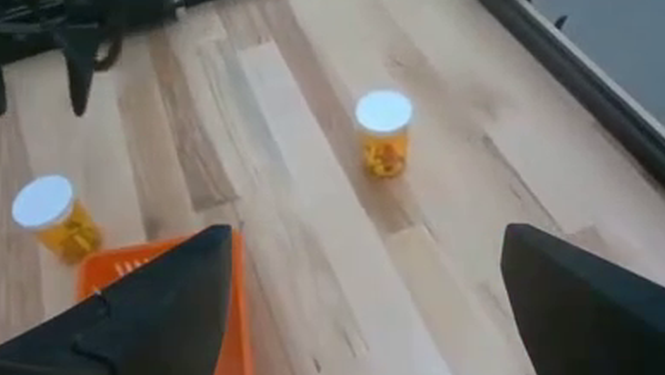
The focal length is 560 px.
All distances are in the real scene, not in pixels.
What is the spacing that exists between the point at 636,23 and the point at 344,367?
6.260ft

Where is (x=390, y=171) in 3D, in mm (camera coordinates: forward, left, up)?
(472, -49, 14)

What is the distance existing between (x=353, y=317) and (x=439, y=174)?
14.5cm

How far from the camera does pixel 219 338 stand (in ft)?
0.320

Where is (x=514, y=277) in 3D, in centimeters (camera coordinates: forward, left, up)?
(10.3, -3.3, -1.6)

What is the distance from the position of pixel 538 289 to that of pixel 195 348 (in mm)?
56

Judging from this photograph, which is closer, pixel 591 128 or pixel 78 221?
pixel 78 221

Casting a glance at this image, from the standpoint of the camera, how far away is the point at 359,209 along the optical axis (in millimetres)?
463

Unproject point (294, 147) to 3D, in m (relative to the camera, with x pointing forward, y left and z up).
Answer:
(0.507, 0.035, 0.037)

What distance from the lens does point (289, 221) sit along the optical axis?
462mm

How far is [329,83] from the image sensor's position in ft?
1.809

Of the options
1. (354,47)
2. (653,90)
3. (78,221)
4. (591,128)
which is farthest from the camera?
(653,90)

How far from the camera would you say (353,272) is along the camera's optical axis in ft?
1.413

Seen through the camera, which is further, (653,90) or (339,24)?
(653,90)

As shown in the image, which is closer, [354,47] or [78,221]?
[78,221]

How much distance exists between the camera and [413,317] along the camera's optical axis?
0.407 m

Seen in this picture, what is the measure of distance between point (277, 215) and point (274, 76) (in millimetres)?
168

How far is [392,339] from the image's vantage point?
1.309 ft

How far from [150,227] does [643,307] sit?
439mm

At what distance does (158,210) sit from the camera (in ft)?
1.563

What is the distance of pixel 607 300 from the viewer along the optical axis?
0.075m

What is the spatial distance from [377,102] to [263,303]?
17.7 cm

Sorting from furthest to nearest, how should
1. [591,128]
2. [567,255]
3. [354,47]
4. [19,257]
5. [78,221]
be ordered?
[354,47] > [591,128] > [19,257] > [78,221] > [567,255]
